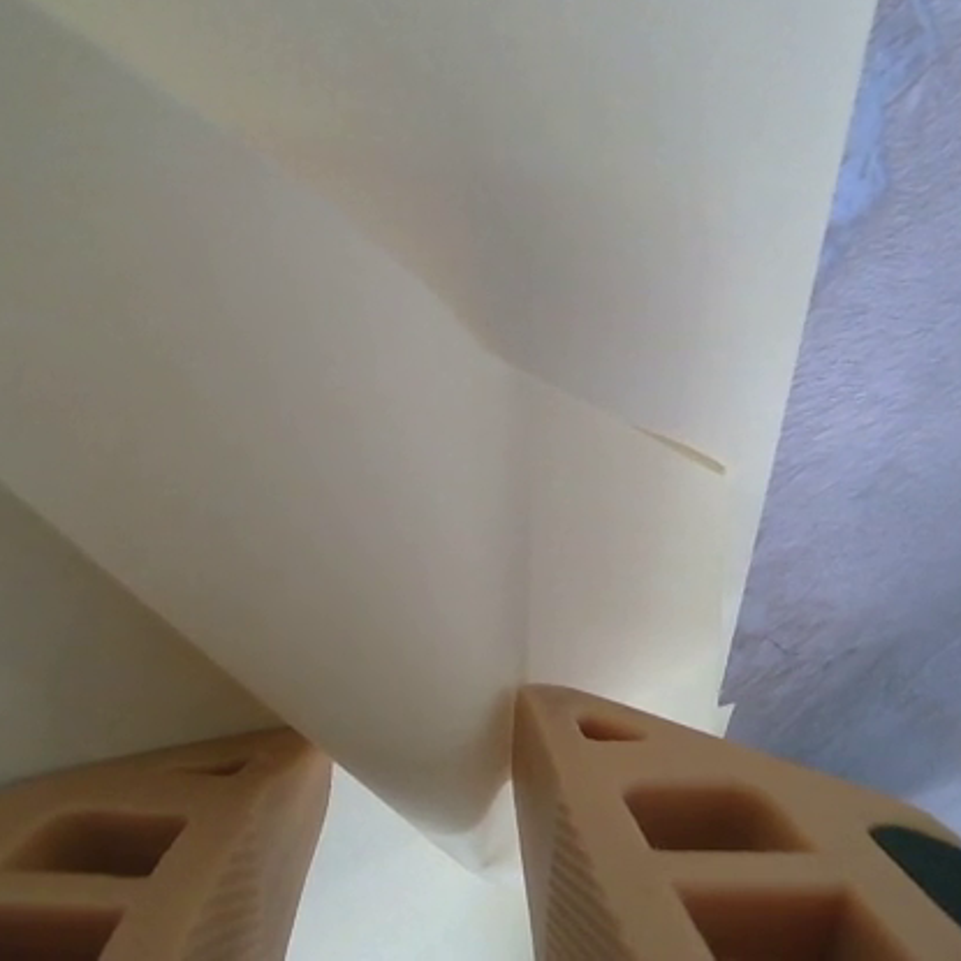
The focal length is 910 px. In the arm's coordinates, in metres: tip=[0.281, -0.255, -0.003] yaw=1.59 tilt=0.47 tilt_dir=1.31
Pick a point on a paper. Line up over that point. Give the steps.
Paper: at (348, 429)
Spot straight below the gripper: (392, 728)
Offset right in the picture ≈ -0.002 m
Offset up in the picture ≈ 0.036 m
Picture right, in the arm's axes = (cos(yaw), sin(yaw)) = (cos(1.59), sin(1.59)) = (-0.019, 1.000)
Picture up, in the arm's axes = (-sin(yaw), cos(yaw)) = (-1.000, -0.019)
Move = offset right × picture right + offset up × picture up = -0.002 × (-0.019, 1.000) + 0.036 × (-1.000, -0.019) = (-0.036, -0.003) m
Target = tip + move = (0.281, -0.255) + (-0.036, -0.003) = (0.245, -0.258) m
Distance to move = √((-0.036)² + (-0.003)²) = 0.036 m
Already lined up (within 0.02 m)? 0.036 ≥ 0.02, so no
